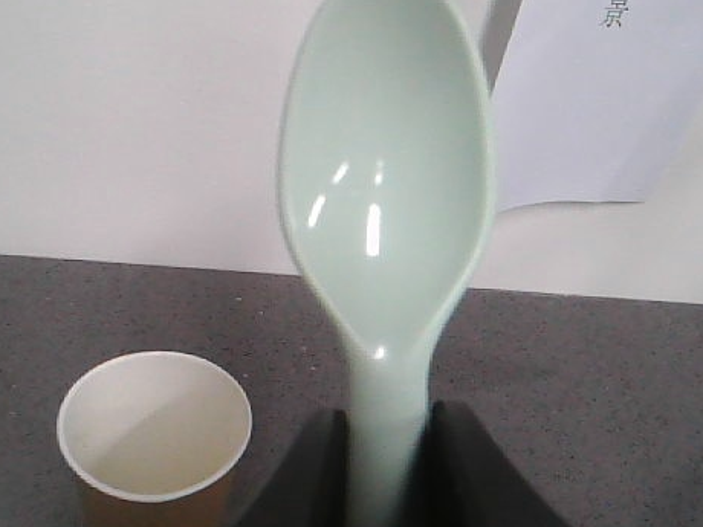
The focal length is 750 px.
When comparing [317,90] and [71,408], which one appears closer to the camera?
[317,90]

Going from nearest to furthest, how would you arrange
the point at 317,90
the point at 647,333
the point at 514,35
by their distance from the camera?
the point at 317,90 → the point at 514,35 → the point at 647,333

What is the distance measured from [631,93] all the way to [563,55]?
0.060m

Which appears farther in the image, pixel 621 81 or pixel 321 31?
pixel 621 81

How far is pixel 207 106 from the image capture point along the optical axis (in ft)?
1.808

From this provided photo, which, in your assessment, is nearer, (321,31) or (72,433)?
(321,31)

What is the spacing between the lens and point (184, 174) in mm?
586

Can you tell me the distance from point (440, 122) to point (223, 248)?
0.509 metres

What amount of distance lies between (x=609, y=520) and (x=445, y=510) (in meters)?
0.457

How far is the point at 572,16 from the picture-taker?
502 millimetres

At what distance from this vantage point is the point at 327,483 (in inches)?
3.59

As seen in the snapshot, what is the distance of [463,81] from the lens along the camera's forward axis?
13.4 centimetres

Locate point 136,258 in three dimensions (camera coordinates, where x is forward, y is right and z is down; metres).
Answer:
(0.629, -0.176, -0.004)

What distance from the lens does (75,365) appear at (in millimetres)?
542

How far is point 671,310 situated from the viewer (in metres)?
0.683

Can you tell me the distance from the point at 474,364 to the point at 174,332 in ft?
0.756

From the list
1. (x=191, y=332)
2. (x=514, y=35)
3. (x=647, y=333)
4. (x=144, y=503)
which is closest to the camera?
(x=144, y=503)

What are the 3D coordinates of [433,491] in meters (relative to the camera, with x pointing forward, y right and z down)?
(0.104, 0.011, 0.032)

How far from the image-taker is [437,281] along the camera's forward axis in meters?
0.120

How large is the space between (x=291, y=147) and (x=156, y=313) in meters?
0.482

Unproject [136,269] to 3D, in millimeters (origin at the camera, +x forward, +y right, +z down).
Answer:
(625, -175, 5)

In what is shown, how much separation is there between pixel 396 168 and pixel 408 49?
0.023 m

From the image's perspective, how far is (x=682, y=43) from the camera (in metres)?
0.514
